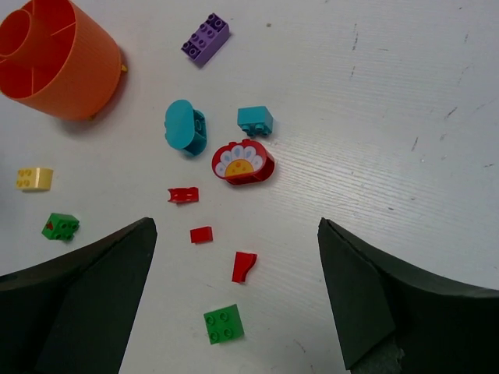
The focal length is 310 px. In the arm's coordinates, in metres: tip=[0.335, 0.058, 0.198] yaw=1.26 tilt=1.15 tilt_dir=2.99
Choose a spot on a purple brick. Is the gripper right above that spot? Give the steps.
Purple brick: pixel (210, 37)
Spot straight below the gripper: (304, 247)
Offset right in the image ≈ -0.102 m
Offset up in the image ≈ 0.261 m
Image right, in the arm's axes = (cos(yaw), sin(yaw)) = (cos(1.26), sin(1.26)) = (0.306, 0.952)
Image up, in the arm's axes = (-sin(yaw), cos(yaw)) = (-0.952, 0.306)
Move = offset right * image right + offset up * image up = -0.102 * (0.306, 0.952) + 0.261 * (-0.952, 0.306) = (-0.280, -0.017) m
Target = tip + move = (0.335, 0.058) + (-0.280, -0.017) = (0.055, 0.041) m
Distance to move = sqrt((-0.280)^2 + (-0.017)^2) = 0.281 m
Lined up (within 0.02 m)? 0.281 >= 0.02, so no
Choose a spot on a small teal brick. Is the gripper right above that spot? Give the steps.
Small teal brick: pixel (255, 120)
Spot straight below the gripper: (304, 247)
Offset right in the image ≈ -0.041 m
Offset up in the image ≈ 0.133 m
Image right, in the arm's axes = (cos(yaw), sin(yaw)) = (cos(1.26), sin(1.26)) = (0.306, 0.952)
Image up, in the arm's axes = (-sin(yaw), cos(yaw)) = (-0.952, 0.306)
Move = offset right * image right + offset up * image up = -0.041 * (0.306, 0.952) + 0.133 * (-0.952, 0.306) = (-0.139, 0.002) m
Target = tip + move = (0.335, 0.058) + (-0.139, 0.002) = (0.196, 0.060) m
Distance to move = sqrt((-0.139)^2 + 0.002^2) = 0.139 m
Lined up (within 0.02 m)? 0.139 >= 0.02, so no
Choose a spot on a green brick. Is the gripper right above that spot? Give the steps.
Green brick: pixel (224, 325)
Spot straight below the gripper: (304, 247)
Offset right in the image ≈ -0.082 m
Offset up in the image ≈ -0.079 m
Image right, in the arm's axes = (cos(yaw), sin(yaw)) = (cos(1.26), sin(1.26)) = (0.306, 0.952)
Image up, in the arm's axes = (-sin(yaw), cos(yaw)) = (-0.952, 0.306)
Move = offset right * image right + offset up * image up = -0.082 * (0.306, 0.952) + (-0.079) * (-0.952, 0.306) = (0.050, -0.102) m
Target = tip + move = (0.335, 0.058) + (0.050, -0.102) = (0.385, -0.044) m
Distance to move = sqrt(0.050^2 + (-0.102)^2) = 0.114 m
Lined up (within 0.02 m)? 0.114 >= 0.02, so no
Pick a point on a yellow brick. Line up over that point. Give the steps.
Yellow brick: pixel (35, 178)
Spot straight below the gripper: (304, 247)
Offset right in the image ≈ -0.395 m
Offset up in the image ≈ 0.104 m
Image right, in the arm's axes = (cos(yaw), sin(yaw)) = (cos(1.26), sin(1.26)) = (0.306, 0.952)
Image up, in the arm's axes = (-sin(yaw), cos(yaw)) = (-0.952, 0.306)
Move = offset right * image right + offset up * image up = -0.395 * (0.306, 0.952) + 0.104 * (-0.952, 0.306) = (-0.220, -0.344) m
Target = tip + move = (0.335, 0.058) + (-0.220, -0.344) = (0.115, -0.286) m
Distance to move = sqrt((-0.220)^2 + (-0.344)^2) = 0.408 m
Lined up to begin with (within 0.02 m)? 0.408 >= 0.02, so no
